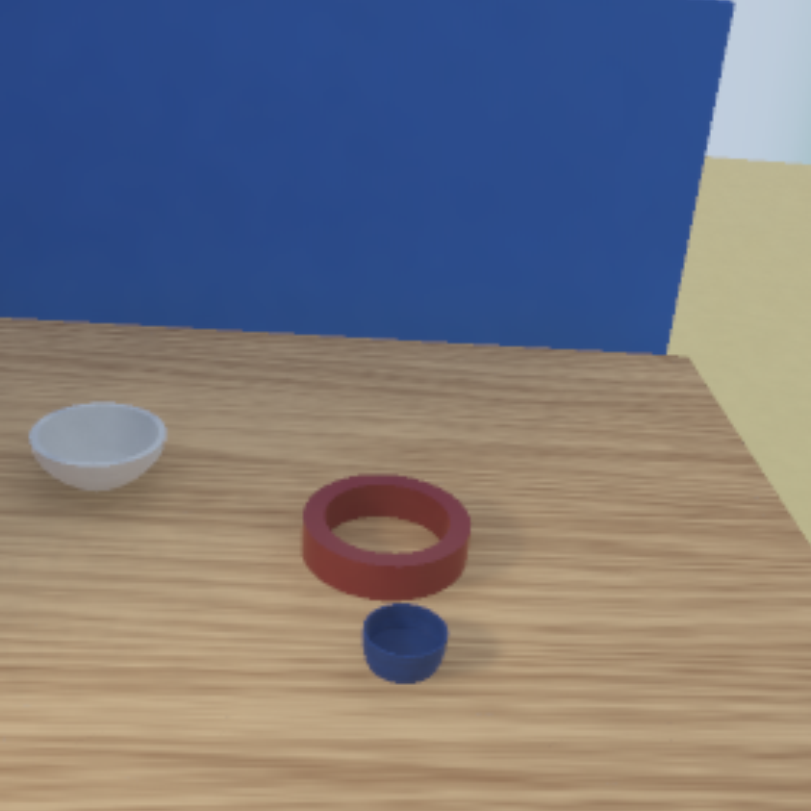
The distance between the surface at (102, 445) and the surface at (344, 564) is 21.1 centimeters.
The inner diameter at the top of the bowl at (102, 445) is 7.4 centimeters.
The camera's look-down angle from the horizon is 27 degrees.
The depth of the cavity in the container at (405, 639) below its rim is 1.5 centimeters.
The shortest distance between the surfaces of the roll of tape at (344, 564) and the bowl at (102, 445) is 10.3 centimeters.
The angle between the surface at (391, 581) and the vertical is 1 degree.
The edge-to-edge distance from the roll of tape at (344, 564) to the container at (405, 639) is 2.8 centimeters.
